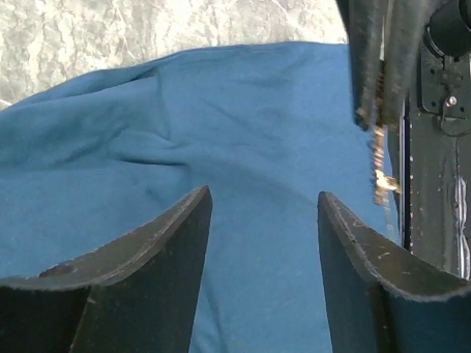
To reach the garment at (56, 174), the hand has to go left.
Measured along the approach axis, the fingertips are short of the garment at (56, 174) by 3.4 inches.
